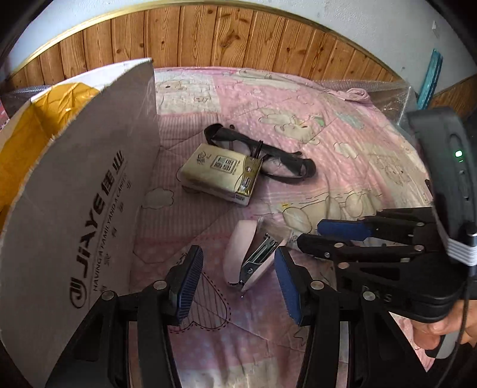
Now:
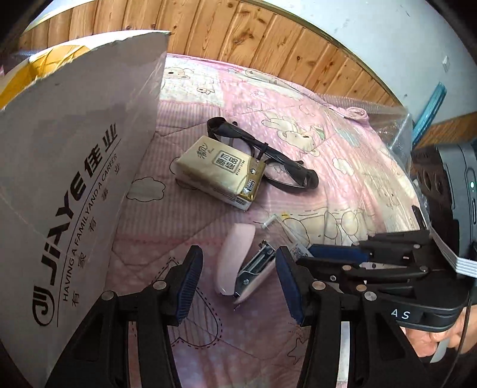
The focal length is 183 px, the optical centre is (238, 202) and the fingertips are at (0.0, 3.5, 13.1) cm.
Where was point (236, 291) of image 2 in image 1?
[241, 280]
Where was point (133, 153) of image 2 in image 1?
[141, 169]
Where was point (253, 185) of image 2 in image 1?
[249, 182]
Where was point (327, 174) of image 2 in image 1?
[327, 160]
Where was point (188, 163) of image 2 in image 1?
[189, 170]
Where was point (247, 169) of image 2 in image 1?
[243, 168]
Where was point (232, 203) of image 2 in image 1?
[234, 200]
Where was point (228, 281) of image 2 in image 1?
[233, 271]
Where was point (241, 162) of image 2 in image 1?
[237, 162]
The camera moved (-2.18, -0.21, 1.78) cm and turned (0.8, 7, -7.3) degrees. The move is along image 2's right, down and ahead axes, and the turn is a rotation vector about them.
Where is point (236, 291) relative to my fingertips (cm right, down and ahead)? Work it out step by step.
In image 1: (241, 280)
Lens distortion: small
Corrected for the turn = (241, 280) rotated by (-0.8, -7, 7.3) degrees = (208, 282)
Parallax in x = 208 - 236 = -28 px
Pixels from centre = 208 - 238 = -30 px
Depth = (focal length × move right - pixels from centre × move ahead) / parallax = (183 × (-2.18) - (-30) × 1.78) / (-28) = (-398.94 - (-53.4)) / (-28) = -345.54 / (-28) = 12.3 cm
Right of the camera ≈ -0.2 cm
Down from the camera ≈ 6.5 cm
From the fingertips = (right, down, depth) - fingertips = (-0.2, 6.5, 12.3) - (0.0, 3.5, 13.1) = (-0.2, 3.0, -0.8) cm
Between the fingers? no
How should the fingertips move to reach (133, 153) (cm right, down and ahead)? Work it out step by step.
In image 1: (141, 169)
Lens distortion: too large to triangulate
Depth by eye ≈ 12.9 cm
Right of the camera ≈ -8.7 cm
Down from the camera ≈ -4.0 cm
From the fingertips = (right, down, depth) - fingertips = (-8.7, -4.0, 12.9) - (0.0, 3.5, 13.1) = (-8.7, -7.5, -0.2) cm
Between the fingers? no
